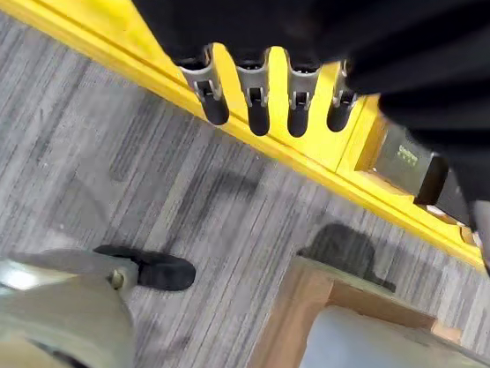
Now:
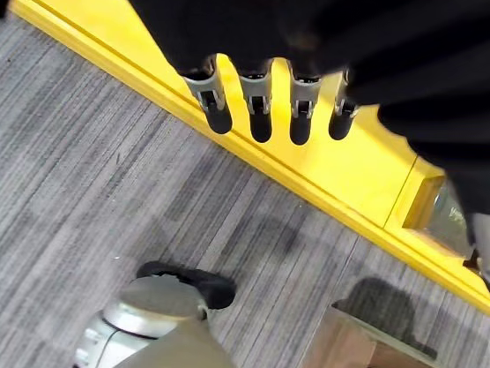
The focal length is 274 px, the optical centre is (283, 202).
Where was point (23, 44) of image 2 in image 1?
out of view
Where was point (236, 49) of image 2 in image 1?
on the gripper
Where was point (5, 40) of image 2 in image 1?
out of view
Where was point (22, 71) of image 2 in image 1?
out of view
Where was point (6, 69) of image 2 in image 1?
out of view
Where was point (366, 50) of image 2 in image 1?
on the gripper
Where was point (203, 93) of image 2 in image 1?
on the gripper
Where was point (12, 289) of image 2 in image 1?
out of view
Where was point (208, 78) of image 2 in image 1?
on the gripper
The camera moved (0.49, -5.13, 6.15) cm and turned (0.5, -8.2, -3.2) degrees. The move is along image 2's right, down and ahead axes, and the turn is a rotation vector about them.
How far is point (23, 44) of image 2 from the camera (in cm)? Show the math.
In image 1: out of view, so can't triangulate
Depth ≈ 48.8 cm
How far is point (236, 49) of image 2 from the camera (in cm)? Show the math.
In image 1: it moves with the camera, so can't triangulate
Depth ≈ 8.3 cm
